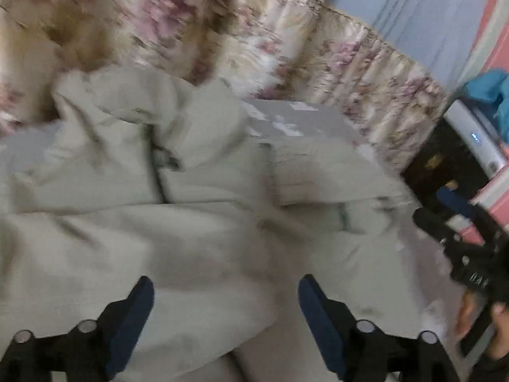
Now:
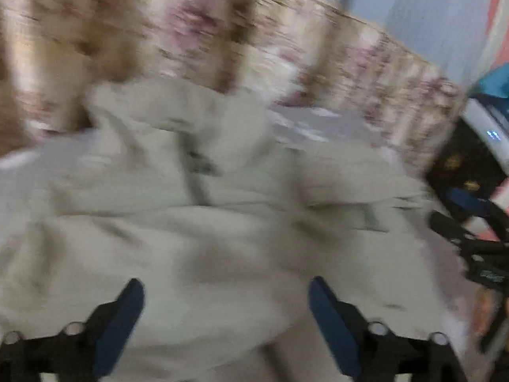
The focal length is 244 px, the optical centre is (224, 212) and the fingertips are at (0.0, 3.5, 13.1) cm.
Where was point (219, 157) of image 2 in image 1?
[186, 151]
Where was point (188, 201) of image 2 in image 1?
[151, 198]
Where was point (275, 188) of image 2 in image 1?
[244, 184]
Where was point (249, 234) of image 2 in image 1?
[214, 234]
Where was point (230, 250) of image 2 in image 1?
[193, 251]
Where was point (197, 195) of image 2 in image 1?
[160, 193]
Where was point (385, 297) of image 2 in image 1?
[361, 301]
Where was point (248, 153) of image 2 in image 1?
[217, 147]
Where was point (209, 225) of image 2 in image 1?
[172, 225]
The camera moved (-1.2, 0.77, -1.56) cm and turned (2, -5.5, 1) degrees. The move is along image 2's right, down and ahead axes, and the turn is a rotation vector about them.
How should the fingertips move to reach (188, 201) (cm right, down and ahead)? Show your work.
In image 1: (151, 198)
Lens distortion: too large to triangulate
Estimated depth: about 26.5 cm
Right of the camera = (x - centre x) * depth / focal length = (188 - 224) * 26.5 / 244 = -3.9 cm
Down from the camera = (y - centre y) * depth / focal length = (201 - 212) * 26.5 / 244 = -1.2 cm
From the fingertips = (right, down, depth) - fingertips = (-3.9, -1.2, 26.5) - (0.0, 3.5, 13.1) = (-3.9, -4.7, 13.4) cm
Between the fingers? no
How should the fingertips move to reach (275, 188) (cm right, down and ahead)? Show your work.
In image 1: (244, 184)
Lens distortion: small
Corrected for the turn = (244, 184) rotated by (-2, 5.5, -1) degrees = (267, 192)
Parallax in x = 267 - 275 = -8 px, too small to triangulate
Estimated depth: about 31.0 cm
Right of the camera: about 6.5 cm
Down from the camera: about -3.2 cm
From the fingertips = (right, down, depth) - fingertips = (6.5, -3.2, 31.0) - (0.0, 3.5, 13.1) = (6.5, -6.7, 17.9) cm
Between the fingers? no
